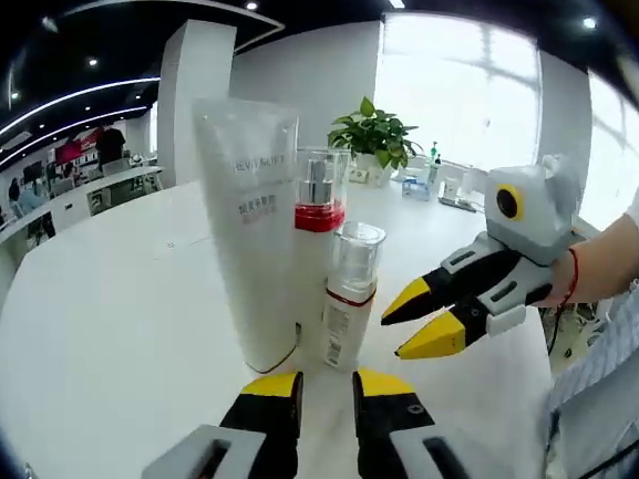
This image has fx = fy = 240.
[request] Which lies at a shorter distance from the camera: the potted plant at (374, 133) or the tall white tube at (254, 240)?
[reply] tall white tube
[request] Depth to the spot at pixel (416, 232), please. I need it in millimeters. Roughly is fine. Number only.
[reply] 488
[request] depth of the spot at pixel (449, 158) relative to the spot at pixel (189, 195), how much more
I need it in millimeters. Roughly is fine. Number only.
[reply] 1274
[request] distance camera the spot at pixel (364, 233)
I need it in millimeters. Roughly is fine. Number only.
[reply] 139
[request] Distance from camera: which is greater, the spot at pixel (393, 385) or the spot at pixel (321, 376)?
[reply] spot at pixel (321, 376)
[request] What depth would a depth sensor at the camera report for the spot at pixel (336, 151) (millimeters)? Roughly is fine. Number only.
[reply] 136
